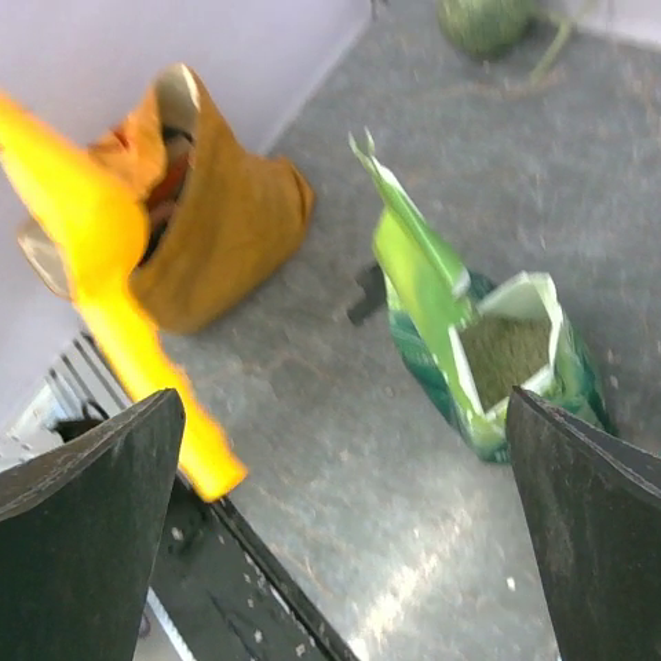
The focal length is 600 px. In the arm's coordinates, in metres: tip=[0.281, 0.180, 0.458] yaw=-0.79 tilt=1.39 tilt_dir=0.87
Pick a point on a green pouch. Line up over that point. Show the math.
Green pouch: pixel (508, 357)
Going straight down, the gripper lands at: (574, 569)
Gap right in the image ≈ 0.007 m, ignoring height (the point only appears left of the landing spot because of the viewpoint)
Gap up in the image ≈ 0.101 m
Image right, in the arm's axes = (cos(yaw), sin(yaw)) = (cos(-0.79), sin(-0.79)) = (0.704, -0.710)
Image up, in the arm's axes = (-sin(yaw), cos(yaw)) = (0.710, 0.704)
Move = gap right · image right + gap up · image up = 0.007 · (0.704, -0.710) + 0.101 · (0.710, 0.704) = (0.077, 0.066) m
New position = tip + move = (0.281, 0.180) + (0.077, 0.066) = (0.358, 0.246) m
Distance to move = √(0.077² + 0.066²) = 0.101 m
Lined up to begin with (within 0.02 m)? 0.101 ≥ 0.02, so no
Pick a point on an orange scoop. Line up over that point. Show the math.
Orange scoop: pixel (83, 205)
Going straight down, the gripper lands at: (574, 569)
Gap right in the image ≈ -0.129 m
Gap up in the image ≈ 0.116 m
Image right, in the arm's axes = (cos(yaw), sin(yaw)) = (cos(-0.79), sin(-0.79)) = (0.704, -0.710)
Image up, in the arm's axes = (-sin(yaw), cos(yaw)) = (0.710, 0.704)
Move = gap right · image right + gap up · image up = -0.129 · (0.704, -0.710) + 0.116 · (0.710, 0.704) = (-0.008, 0.173) m
New position = tip + move = (0.281, 0.180) + (-0.008, 0.173) = (0.273, 0.353) m
Distance to move = √((-0.008)² + 0.173²) = 0.173 m
Lined up to begin with (within 0.02 m)? 0.173 ≥ 0.02, so no
